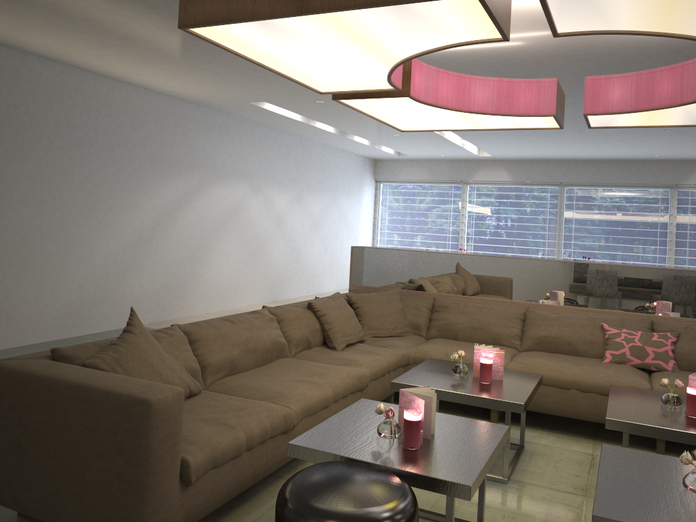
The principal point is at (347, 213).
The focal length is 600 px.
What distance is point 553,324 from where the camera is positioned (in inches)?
160

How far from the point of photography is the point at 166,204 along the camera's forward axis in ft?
22.0

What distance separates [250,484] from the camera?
2385mm

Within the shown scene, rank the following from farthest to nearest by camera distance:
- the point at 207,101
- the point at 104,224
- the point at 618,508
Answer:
the point at 207,101 > the point at 104,224 > the point at 618,508

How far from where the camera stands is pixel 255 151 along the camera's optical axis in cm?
823

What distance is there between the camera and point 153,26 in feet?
13.8

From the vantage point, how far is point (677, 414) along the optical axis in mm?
2719

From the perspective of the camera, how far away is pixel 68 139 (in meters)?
5.50

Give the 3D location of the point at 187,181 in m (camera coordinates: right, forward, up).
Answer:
(-1.86, 7.00, 0.38)

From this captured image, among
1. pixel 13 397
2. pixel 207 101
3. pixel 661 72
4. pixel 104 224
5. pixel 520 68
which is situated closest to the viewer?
pixel 13 397

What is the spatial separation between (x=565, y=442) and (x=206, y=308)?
495cm

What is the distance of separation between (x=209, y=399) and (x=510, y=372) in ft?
5.55

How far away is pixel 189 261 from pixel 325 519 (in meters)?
5.77

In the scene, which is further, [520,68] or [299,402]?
[520,68]

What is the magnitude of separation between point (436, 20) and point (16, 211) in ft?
14.3

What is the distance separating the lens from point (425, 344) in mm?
4100

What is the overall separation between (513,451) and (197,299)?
481cm

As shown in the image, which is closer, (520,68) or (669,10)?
(669,10)

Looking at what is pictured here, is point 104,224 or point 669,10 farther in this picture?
point 104,224

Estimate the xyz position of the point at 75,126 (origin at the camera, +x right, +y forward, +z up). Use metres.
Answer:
(-2.52, 5.56, 0.80)

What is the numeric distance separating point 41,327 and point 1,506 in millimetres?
3224

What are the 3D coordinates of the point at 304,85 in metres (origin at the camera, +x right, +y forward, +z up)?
(-0.22, 3.10, 0.66)

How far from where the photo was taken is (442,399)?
9.62 ft
